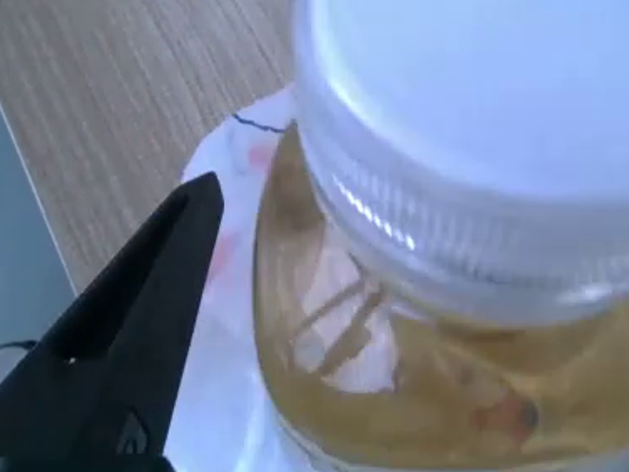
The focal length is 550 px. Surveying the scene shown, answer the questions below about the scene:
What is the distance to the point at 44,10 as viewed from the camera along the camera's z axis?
0.283 meters

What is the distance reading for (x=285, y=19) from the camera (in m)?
0.274

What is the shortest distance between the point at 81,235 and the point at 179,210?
158 millimetres

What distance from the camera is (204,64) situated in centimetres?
26.9

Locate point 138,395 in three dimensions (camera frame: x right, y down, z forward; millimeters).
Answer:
(-25, 23, 84)

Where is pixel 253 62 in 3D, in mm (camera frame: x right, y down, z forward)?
(-28, -84, 267)

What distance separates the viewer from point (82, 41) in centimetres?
27.6

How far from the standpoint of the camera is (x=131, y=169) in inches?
10.00

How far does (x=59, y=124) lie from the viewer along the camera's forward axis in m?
0.263

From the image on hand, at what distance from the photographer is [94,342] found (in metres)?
0.084

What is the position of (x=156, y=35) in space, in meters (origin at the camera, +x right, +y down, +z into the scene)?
(-0.076, -0.098, 0.275)

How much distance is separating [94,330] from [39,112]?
21.4 cm

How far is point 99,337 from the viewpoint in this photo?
85 mm

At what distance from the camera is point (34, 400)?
0.074 m

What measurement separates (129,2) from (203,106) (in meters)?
0.072
